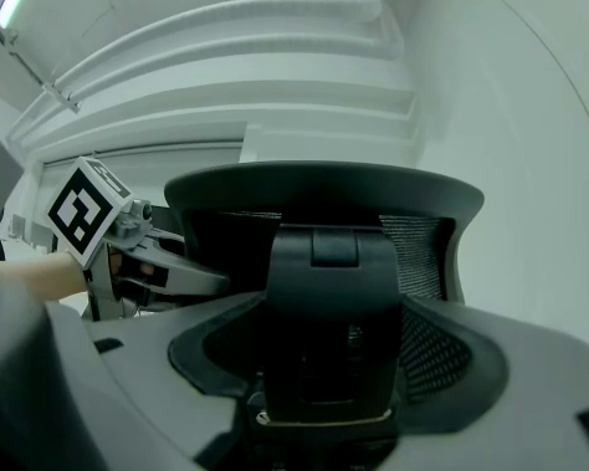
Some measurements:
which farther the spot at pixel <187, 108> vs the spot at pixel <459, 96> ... the spot at pixel <187, 108>
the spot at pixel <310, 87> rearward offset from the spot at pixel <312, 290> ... 75 cm
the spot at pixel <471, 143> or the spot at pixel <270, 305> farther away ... the spot at pixel <471, 143>
